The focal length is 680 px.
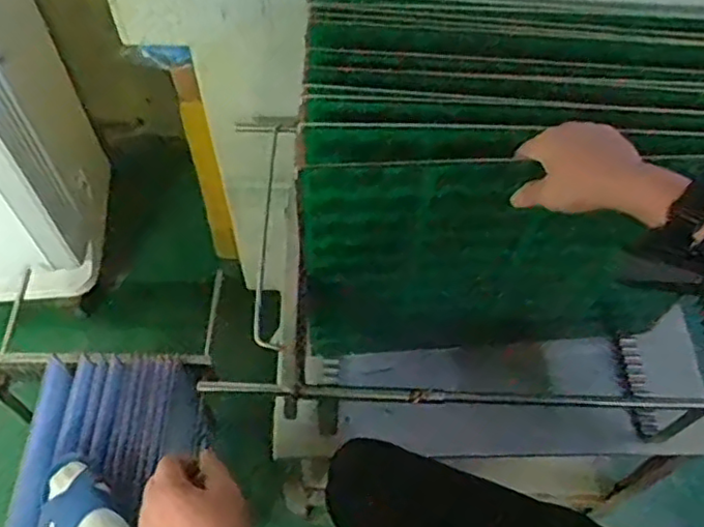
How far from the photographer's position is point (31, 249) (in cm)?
146.6

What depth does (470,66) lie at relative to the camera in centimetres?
75.0

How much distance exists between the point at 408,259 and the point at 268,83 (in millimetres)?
354

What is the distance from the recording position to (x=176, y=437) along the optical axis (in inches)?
48.54

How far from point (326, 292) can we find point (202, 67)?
37.6cm

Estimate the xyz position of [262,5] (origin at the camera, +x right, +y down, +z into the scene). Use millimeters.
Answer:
(-116, -333, 880)

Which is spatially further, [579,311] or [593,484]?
[593,484]

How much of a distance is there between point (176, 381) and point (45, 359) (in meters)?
0.257

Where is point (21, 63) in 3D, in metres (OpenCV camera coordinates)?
(-0.725, -0.438, 1.493)

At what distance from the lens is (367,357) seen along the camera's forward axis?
0.963 m

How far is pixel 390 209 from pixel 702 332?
17.21 inches

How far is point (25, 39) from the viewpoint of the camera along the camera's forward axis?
1.471 meters

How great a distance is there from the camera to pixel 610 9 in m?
0.833

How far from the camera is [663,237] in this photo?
0.557m

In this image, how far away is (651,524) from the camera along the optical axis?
121.6 cm

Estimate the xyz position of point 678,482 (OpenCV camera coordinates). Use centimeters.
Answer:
(56.0, 37.6, 115.7)

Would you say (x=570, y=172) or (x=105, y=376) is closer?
(x=570, y=172)

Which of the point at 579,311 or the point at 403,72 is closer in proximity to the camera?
the point at 403,72

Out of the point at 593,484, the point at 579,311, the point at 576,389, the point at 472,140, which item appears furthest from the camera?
the point at 593,484

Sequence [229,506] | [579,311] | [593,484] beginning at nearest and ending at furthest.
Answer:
[229,506]
[579,311]
[593,484]

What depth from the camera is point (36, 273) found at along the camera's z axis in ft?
5.002

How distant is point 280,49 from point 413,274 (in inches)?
14.57

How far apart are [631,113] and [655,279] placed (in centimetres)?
21.7
